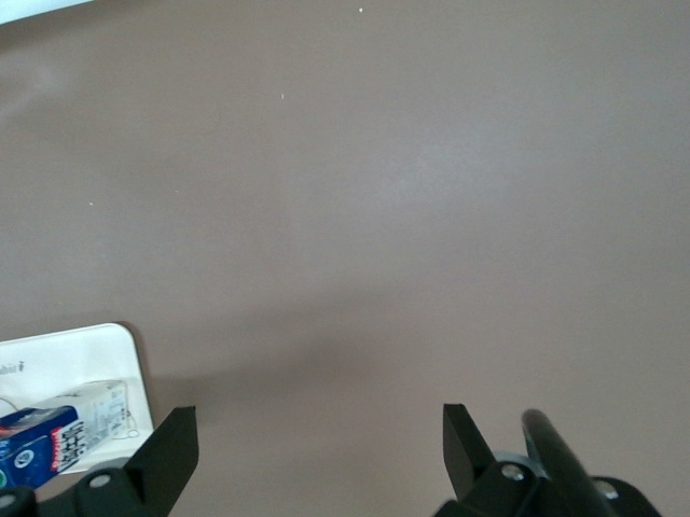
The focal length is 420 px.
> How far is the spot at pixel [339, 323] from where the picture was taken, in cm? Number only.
60.3
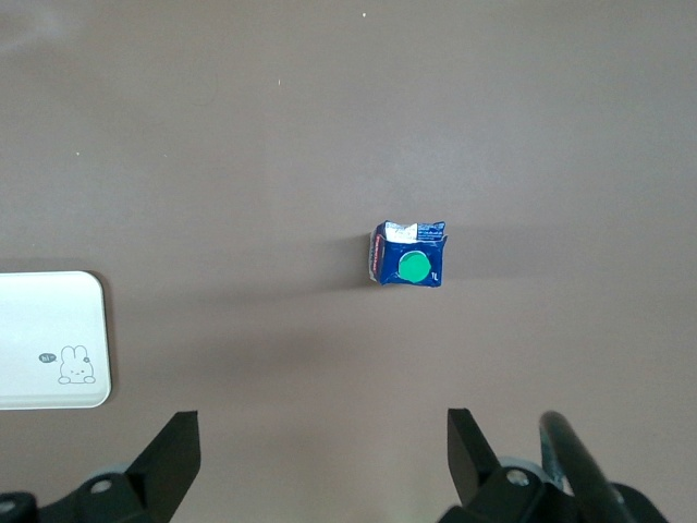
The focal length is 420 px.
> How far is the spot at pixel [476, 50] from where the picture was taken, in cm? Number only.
61.3
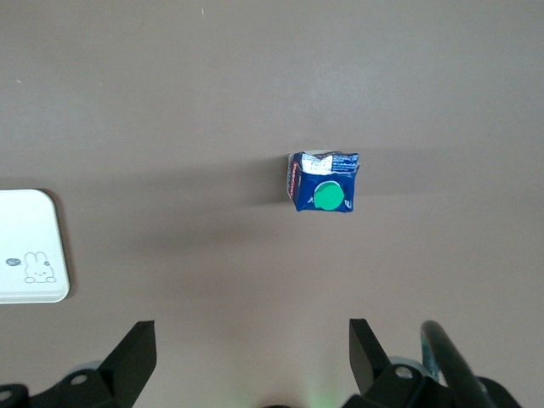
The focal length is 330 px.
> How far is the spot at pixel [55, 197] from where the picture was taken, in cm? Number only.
58.6
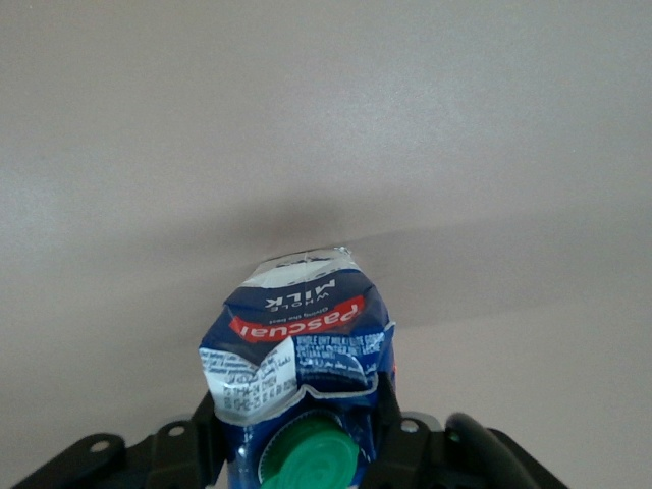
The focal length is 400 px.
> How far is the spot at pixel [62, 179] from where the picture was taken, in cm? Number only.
31.3
